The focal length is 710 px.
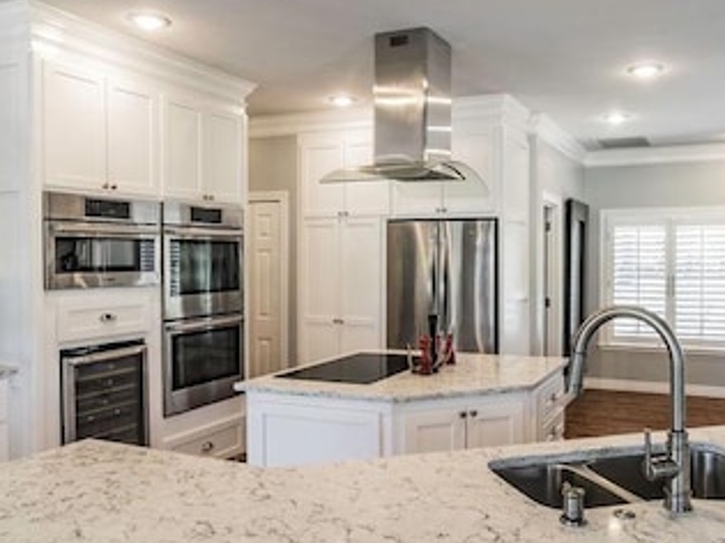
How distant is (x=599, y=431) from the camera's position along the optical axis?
5.39 metres

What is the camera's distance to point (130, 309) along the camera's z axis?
361cm

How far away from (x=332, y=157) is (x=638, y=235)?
3479 mm

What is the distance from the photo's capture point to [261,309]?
5.43 m

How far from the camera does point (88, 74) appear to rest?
3406 mm

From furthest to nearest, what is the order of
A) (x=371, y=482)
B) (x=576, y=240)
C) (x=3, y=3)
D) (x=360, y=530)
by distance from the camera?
(x=576, y=240)
(x=3, y=3)
(x=371, y=482)
(x=360, y=530)

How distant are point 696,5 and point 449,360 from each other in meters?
1.90

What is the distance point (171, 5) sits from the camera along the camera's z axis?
3.10 metres

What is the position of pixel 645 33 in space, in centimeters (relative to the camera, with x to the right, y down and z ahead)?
(136, -114, 332)

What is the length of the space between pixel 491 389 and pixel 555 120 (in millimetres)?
3233

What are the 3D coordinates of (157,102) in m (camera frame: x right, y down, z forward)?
(-1.05, -0.87, 3.78)

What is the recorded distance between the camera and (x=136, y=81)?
3656 millimetres

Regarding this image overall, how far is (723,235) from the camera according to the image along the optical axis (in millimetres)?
6579

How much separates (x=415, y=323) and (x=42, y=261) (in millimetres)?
2372

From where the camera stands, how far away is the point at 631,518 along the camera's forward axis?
127cm

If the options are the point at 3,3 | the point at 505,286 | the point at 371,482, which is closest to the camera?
the point at 371,482

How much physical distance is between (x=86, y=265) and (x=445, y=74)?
6.37 ft

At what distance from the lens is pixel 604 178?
23.1 ft

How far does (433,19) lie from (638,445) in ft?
7.11

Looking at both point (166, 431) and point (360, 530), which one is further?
point (166, 431)

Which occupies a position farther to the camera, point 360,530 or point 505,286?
point 505,286

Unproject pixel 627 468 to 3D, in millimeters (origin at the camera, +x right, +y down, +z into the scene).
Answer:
(659, 488, 1721)
